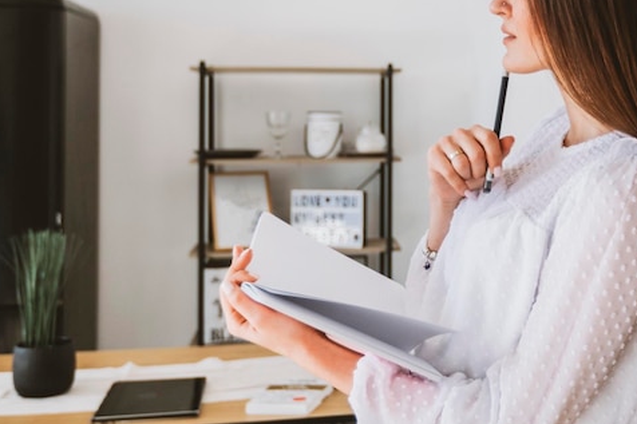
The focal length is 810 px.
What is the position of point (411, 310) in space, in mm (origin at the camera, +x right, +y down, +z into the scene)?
(135, 144, 1178)

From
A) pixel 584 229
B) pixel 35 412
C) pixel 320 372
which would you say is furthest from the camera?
pixel 35 412

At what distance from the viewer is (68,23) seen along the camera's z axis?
3128mm

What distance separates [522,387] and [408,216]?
9.66 ft

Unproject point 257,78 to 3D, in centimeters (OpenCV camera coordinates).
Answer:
(-27, -60, 365)

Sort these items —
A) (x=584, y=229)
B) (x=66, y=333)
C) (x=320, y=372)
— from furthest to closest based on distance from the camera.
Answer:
(x=66, y=333) > (x=320, y=372) > (x=584, y=229)

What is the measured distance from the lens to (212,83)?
3.46 metres

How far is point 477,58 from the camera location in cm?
365

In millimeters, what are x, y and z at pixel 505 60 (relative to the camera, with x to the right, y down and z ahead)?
(232, -188, 1008)

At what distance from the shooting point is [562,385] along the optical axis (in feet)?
2.62

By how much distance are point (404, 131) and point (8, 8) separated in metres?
1.74

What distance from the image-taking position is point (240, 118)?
366 cm

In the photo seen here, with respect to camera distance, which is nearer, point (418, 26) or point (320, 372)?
point (320, 372)

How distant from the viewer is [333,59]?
367cm

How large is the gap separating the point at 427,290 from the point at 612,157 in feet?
1.24

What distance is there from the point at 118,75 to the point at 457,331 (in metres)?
2.91

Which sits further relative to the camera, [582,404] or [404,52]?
[404,52]

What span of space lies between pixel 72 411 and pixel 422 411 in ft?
3.82

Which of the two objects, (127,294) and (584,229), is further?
(127,294)

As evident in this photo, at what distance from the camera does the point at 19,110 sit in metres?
3.03

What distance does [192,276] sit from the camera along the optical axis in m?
3.67

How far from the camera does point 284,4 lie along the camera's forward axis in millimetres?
3627

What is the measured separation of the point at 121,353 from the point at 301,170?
62.4 inches
